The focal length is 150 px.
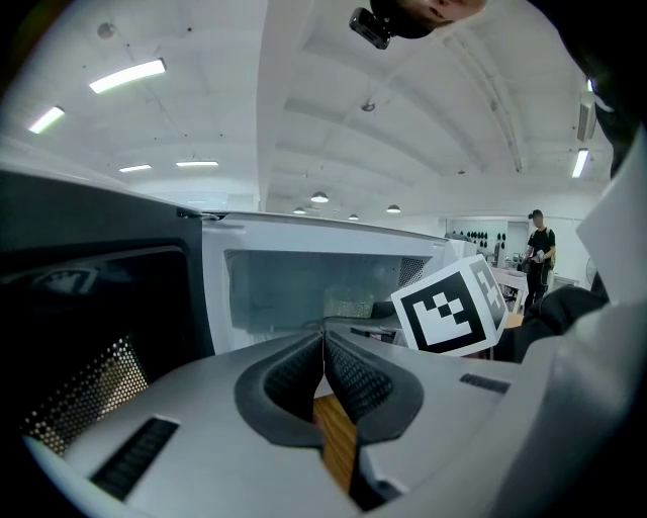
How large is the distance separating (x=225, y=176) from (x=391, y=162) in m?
6.063

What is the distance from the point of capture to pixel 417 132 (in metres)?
2.970

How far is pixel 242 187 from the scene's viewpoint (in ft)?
17.167

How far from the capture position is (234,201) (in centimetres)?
531.6

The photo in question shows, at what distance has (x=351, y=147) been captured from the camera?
162.35 inches

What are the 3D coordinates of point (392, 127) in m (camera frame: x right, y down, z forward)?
(1.791, -3.328, 3.044)

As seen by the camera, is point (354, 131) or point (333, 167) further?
point (333, 167)

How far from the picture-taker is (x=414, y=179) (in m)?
5.624

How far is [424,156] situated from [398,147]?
3.315 feet

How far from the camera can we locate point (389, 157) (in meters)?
4.383

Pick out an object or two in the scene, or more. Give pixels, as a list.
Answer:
- cup (349, 303)
- door (91, 333)

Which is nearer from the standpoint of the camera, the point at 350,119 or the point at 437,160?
the point at 350,119

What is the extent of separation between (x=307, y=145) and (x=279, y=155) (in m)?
1.124

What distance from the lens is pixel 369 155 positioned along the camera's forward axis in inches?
175.24

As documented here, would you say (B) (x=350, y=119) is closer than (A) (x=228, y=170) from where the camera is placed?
Yes

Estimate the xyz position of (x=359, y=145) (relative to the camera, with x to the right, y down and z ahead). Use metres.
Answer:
(1.101, -3.402, 3.981)

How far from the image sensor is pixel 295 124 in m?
3.227

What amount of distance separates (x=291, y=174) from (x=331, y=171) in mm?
1653
